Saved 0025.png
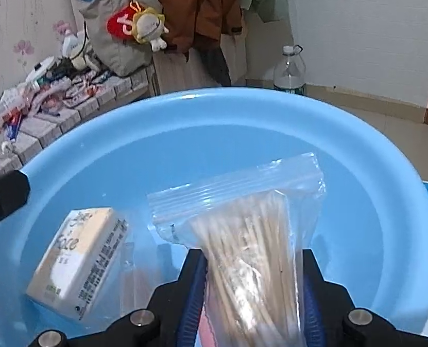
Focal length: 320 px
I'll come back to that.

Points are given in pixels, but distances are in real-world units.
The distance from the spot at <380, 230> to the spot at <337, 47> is 1368mm.
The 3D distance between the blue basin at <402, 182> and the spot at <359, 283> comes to 53mm.
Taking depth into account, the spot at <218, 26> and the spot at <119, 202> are 868mm apart.
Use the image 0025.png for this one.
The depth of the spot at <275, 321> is 96mm.
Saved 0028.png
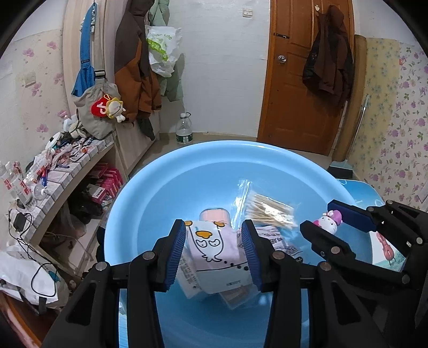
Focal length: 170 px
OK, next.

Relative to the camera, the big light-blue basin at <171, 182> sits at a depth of 189mm.
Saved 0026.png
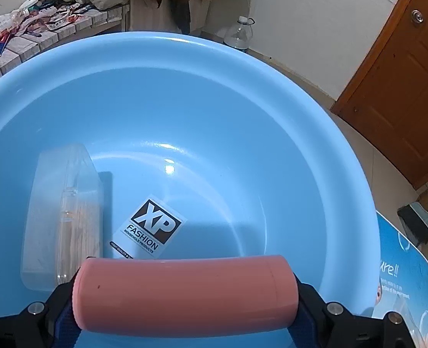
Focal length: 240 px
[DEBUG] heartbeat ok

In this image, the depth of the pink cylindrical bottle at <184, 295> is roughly 70mm.
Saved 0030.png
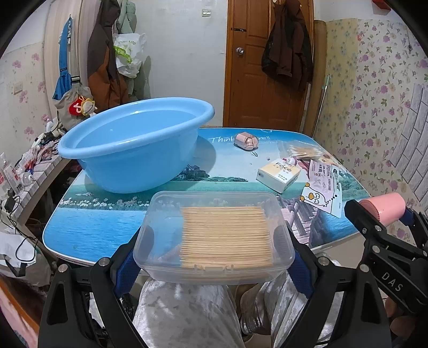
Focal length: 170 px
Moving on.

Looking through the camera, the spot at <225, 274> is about 71mm away.
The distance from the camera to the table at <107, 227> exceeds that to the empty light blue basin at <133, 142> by 31mm.
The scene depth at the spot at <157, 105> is 290mm.
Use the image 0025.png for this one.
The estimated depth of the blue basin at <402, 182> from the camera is 131mm.
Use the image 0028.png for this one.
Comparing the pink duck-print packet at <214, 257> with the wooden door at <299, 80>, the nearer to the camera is the pink duck-print packet.
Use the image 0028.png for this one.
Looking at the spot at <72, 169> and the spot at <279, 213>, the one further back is the spot at <72, 169>.
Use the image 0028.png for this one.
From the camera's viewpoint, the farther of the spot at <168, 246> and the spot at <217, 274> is the spot at <217, 274>.
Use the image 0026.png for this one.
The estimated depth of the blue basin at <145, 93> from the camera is 159mm.
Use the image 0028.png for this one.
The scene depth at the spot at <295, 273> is 61mm.
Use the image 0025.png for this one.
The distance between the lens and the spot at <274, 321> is 96mm.
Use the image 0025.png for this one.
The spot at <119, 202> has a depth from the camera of 236mm.
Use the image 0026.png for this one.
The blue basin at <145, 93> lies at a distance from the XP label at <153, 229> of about 98mm.
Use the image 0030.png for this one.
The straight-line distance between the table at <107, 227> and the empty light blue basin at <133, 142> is 107mm.
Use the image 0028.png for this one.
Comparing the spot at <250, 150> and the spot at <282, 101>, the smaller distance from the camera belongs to the spot at <250, 150>.
